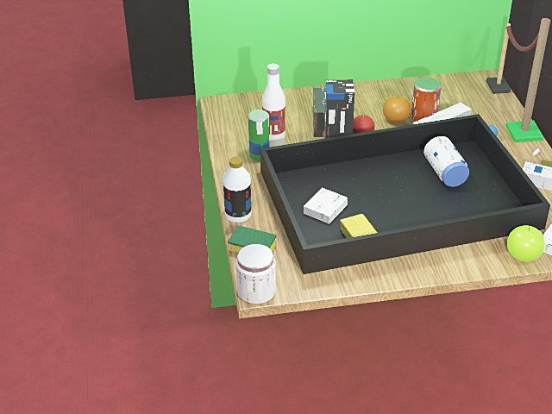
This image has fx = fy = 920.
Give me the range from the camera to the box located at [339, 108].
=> ~2.35 meters
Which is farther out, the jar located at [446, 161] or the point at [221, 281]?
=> The point at [221, 281]
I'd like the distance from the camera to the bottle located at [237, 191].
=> ~2.17 meters
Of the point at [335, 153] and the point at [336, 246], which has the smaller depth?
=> The point at [336, 246]
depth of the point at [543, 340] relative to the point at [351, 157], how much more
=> ~0.67 meters
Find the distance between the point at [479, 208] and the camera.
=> ~2.26 meters
